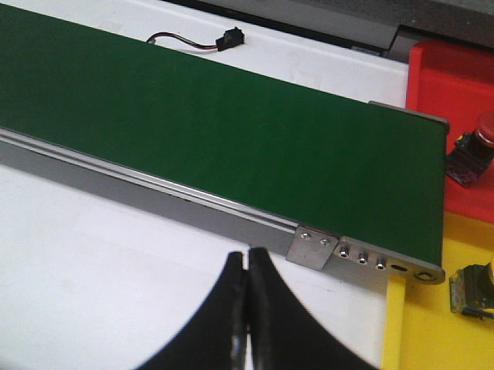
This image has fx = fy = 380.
the yellow tray at [426, 337] offset from gripper (L/R): right 0.147 m
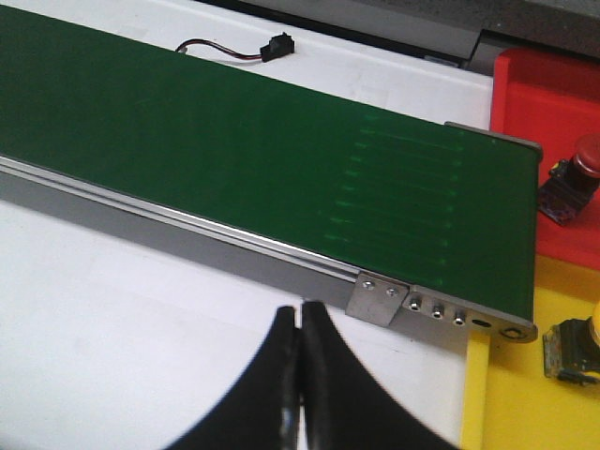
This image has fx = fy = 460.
the round red domed button cap at [586, 158] offset from gripper (L/R): right 0.215 m
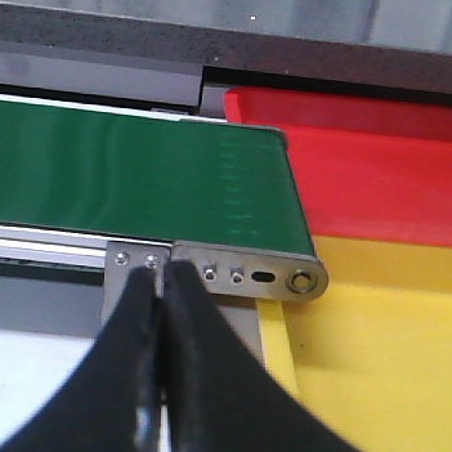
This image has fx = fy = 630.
the yellow plastic tray at [432, 354] offset from gripper (L/R): right 0.152 m
